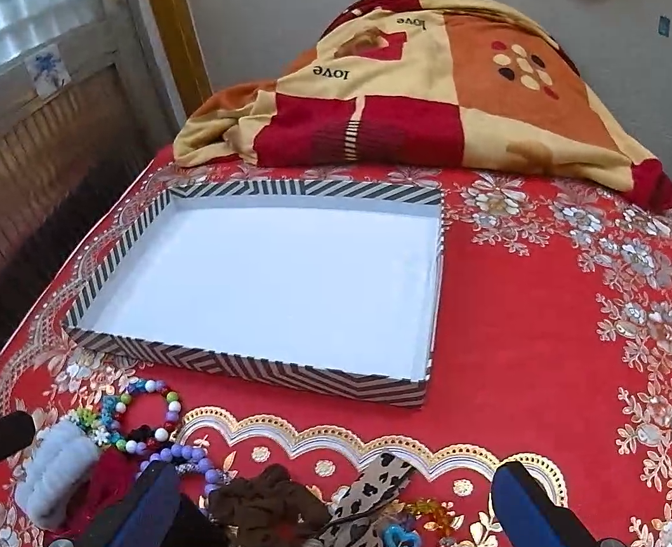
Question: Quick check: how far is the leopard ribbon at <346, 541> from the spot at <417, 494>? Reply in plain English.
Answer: From the leopard ribbon at <346, 541> to the spot at <417, 494> it is 69 mm.

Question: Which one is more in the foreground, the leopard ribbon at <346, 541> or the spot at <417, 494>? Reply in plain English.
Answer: Between the leopard ribbon at <346, 541> and the spot at <417, 494>, the one more in the foreground is the leopard ribbon at <346, 541>.

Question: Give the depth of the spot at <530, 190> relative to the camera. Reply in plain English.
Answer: The camera sees the spot at <530, 190> at a depth of 441 mm.

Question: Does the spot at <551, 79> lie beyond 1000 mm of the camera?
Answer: Nope.

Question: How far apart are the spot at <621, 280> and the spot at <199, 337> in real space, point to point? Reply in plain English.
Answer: The real-world distance between the spot at <621, 280> and the spot at <199, 337> is approximately 409 mm.

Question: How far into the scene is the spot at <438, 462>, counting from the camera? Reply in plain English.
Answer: Looking through the camera, the spot at <438, 462> is about 220 mm away.

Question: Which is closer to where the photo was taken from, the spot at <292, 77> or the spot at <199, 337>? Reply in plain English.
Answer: Looking at the spot at <292, 77> and the spot at <199, 337>, the camera sits closer to the spot at <199, 337>.

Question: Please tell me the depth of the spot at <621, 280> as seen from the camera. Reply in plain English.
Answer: The range from the camera to the spot at <621, 280> is 323 mm.

